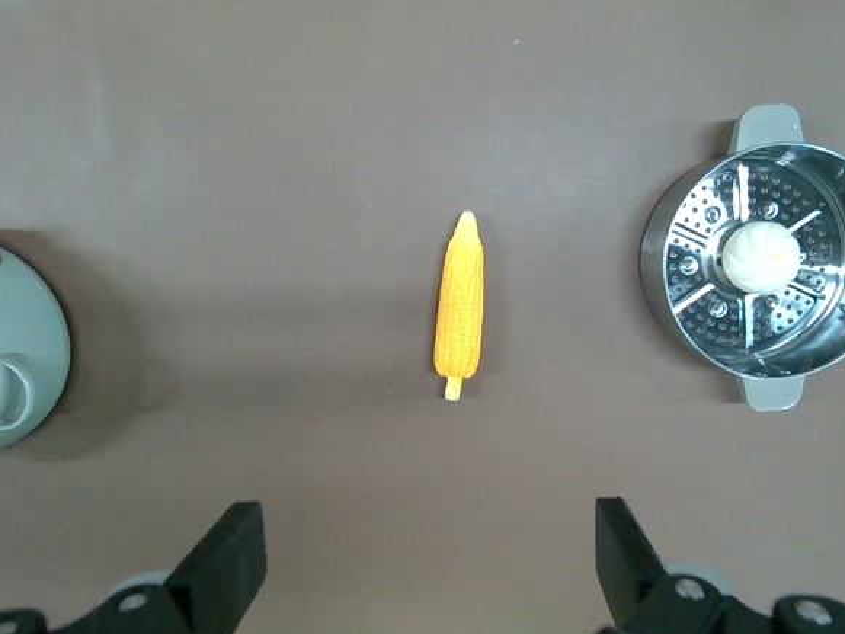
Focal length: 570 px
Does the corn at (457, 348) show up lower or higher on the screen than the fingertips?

higher

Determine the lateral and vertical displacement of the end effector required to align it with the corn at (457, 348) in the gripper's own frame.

right 2 millimeters, down 38 millimeters

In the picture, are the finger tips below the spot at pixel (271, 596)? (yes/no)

no

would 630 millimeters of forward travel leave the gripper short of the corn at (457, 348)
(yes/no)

no

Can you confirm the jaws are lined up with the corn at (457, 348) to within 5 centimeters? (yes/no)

yes

